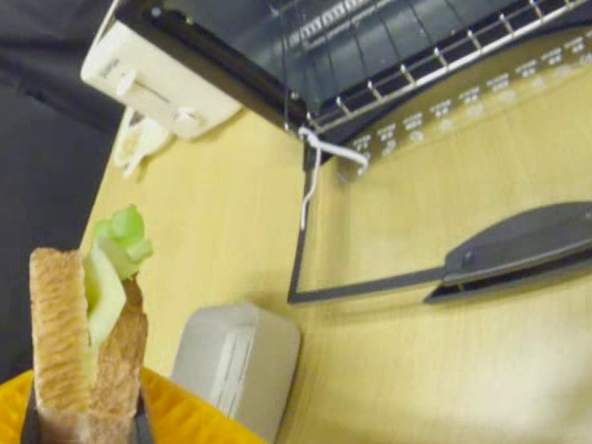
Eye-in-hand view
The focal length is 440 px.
Query: What's the camera's distance to the point at 150,408? Answer in millimeters. Answer in JSON.
Result: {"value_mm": 106}
Query: Tell me the depth offset from the point at 210,440 to the point at 54,100. Answer in millimeters. Answer in JSON.
Result: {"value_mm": 702}
Query: So how far away from us is the point at 11,116 in this picture? Answer in millimeters. Answer in JSON.
Result: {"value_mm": 750}
Query: What's the as-the-crow-flies distance from the point at 210,440 to the point at 455,220? Answer in millimeters. Answer in JSON.
Result: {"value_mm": 167}
Query: Compare the depth of the point at 455,220 and the point at 48,350; which is closer to the camera? Answer in JSON.
Result: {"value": "point at 48,350"}
Query: What's the distance from my viewpoint to the point at 51,210? Answer in millimeters. Answer in JSON.
Result: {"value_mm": 809}
